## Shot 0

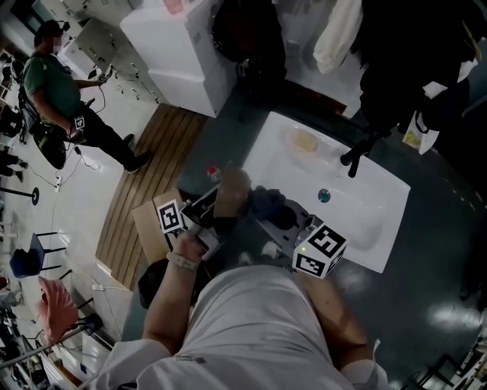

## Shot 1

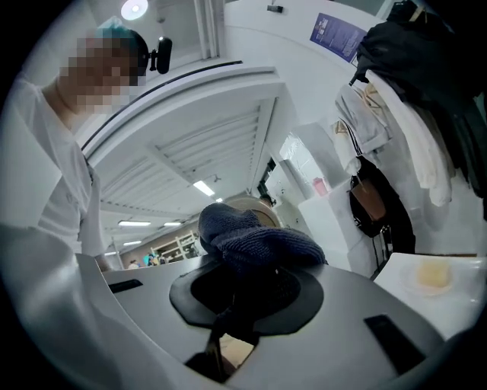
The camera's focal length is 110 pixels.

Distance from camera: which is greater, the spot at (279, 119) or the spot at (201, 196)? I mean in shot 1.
spot at (201, 196)

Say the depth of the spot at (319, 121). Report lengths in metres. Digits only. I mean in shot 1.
0.973

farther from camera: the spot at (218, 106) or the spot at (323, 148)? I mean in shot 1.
spot at (218, 106)

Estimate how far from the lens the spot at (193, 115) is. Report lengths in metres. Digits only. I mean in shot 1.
1.069

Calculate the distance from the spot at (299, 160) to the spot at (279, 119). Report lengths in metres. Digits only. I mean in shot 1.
0.966

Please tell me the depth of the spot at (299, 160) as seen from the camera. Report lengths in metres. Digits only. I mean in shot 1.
1.075

